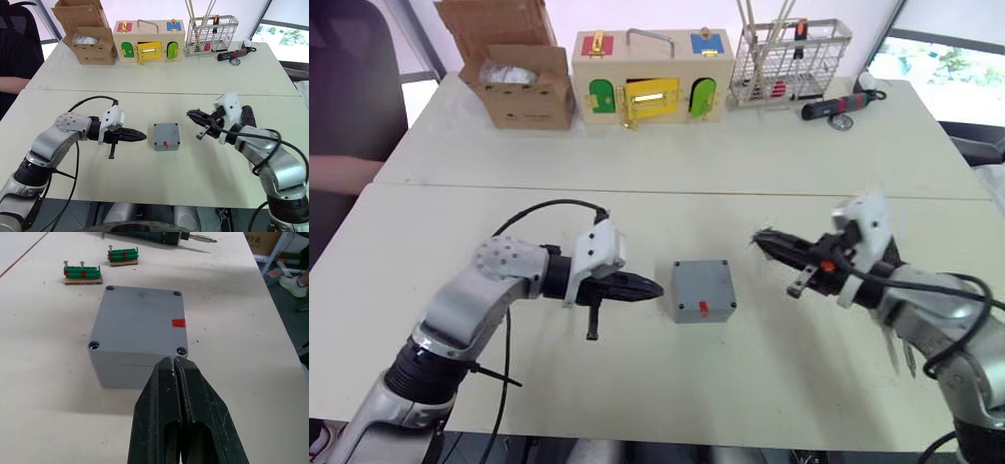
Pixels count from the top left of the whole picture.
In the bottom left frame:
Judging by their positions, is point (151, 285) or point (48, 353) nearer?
point (48, 353)

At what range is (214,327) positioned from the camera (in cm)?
23.2

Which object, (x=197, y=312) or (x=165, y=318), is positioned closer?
(x=165, y=318)

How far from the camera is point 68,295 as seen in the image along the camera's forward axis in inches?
9.62

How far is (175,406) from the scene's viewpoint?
0.06 metres

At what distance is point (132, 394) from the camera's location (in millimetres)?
170

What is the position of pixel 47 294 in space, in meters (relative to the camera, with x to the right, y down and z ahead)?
(-0.137, -0.067, 0.242)

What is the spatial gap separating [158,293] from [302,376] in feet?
0.58

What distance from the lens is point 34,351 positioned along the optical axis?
188 millimetres

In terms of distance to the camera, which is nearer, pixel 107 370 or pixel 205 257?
pixel 107 370

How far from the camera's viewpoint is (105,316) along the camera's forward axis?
0.15 meters

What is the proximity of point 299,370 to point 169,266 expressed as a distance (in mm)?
233

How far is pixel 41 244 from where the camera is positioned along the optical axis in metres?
0.32

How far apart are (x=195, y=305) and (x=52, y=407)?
20.0 cm

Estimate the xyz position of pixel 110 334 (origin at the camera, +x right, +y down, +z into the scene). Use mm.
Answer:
(-32, -9, 136)

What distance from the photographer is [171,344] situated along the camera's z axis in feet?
0.45

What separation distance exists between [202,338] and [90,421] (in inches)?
5.68
